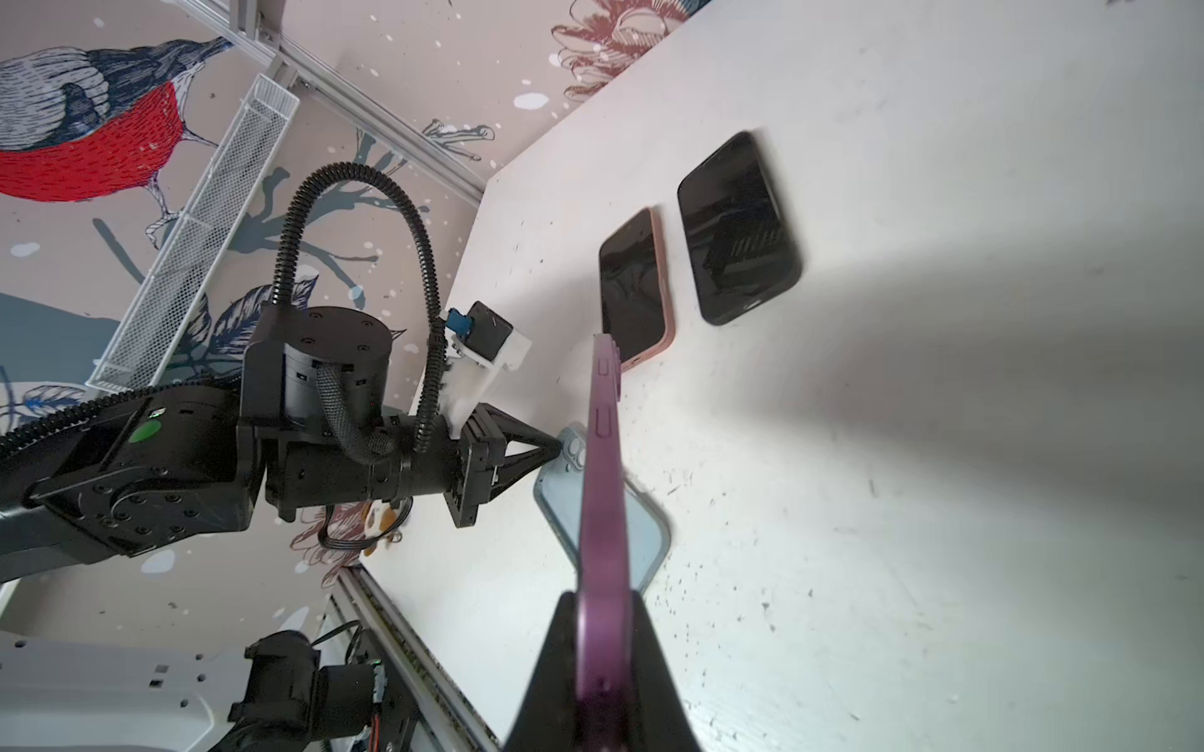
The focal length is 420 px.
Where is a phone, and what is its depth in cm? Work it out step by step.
Position in the image: (746, 259)
Opposite edges: (688, 246), (778, 209)
Size in the image = sqrt((778 - 688)^2 + (246 - 209)^2) = 97 px
Actual size ≈ 7.3 cm
Depth = focal length * actual size / size in the image = 420 * 7.3 / 97 = 31.6 cm
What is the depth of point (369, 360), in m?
0.241
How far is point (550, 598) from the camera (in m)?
0.343
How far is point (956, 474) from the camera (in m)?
0.187
